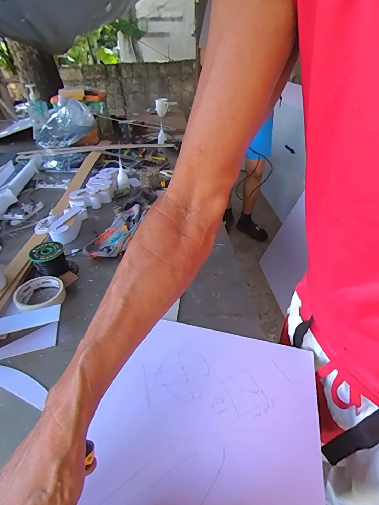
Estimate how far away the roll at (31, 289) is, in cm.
55.1
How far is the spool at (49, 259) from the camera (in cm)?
60.4
